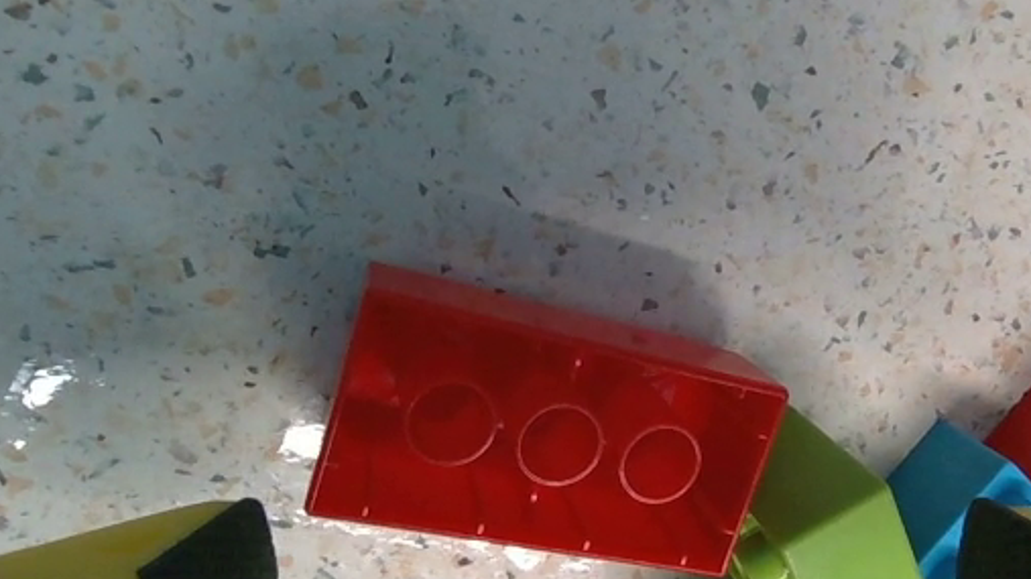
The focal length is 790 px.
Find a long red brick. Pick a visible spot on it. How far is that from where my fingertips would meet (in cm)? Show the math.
Where the fingertips would meet: pixel (616, 545), depth ≈ 9.3 cm
Long red brick: pixel (548, 441), depth ≈ 11.1 cm
Forward = object depth - fingertip depth = 11.1 - 9.3 = 1.8 cm
Right of the fingertips ≈ -0.9 cm
Down from the fingertips ≈ -0.8 cm
Total distance = sqrt(forward^2 + right^2 + down^2) = sqrt(1.8^2 + (-0.9)^2 + (-0.8)^2) = 2.2 cm
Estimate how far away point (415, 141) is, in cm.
11.9
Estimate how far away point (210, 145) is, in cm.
11.2
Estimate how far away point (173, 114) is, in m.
0.110
